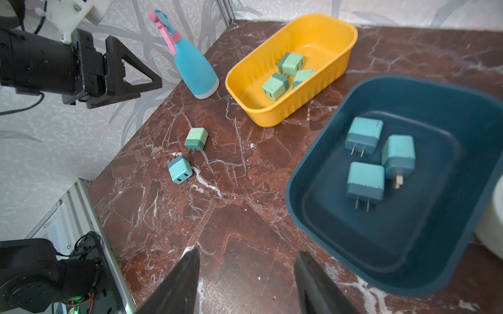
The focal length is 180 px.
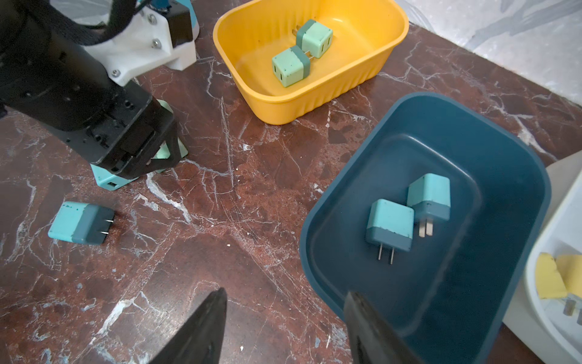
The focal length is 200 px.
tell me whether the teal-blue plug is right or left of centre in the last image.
left
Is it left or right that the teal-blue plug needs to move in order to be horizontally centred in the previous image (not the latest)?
left
